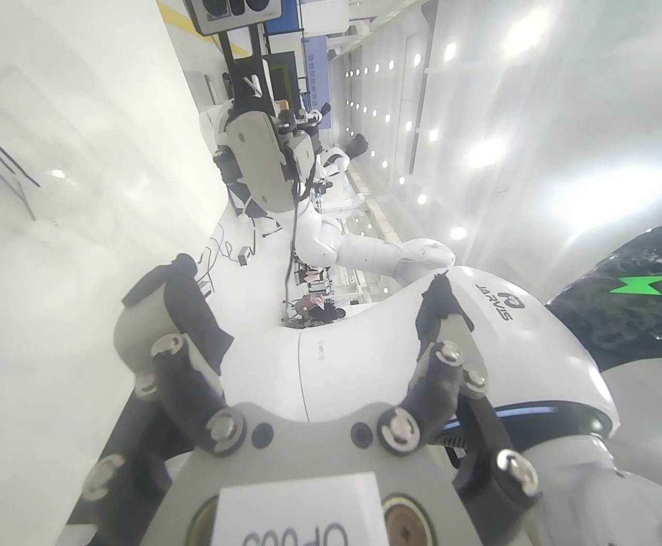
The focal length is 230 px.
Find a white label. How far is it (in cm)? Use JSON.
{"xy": [336, 511], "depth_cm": 4.6}
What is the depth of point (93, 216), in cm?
29.6
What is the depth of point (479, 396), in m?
0.077
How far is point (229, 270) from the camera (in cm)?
233.1
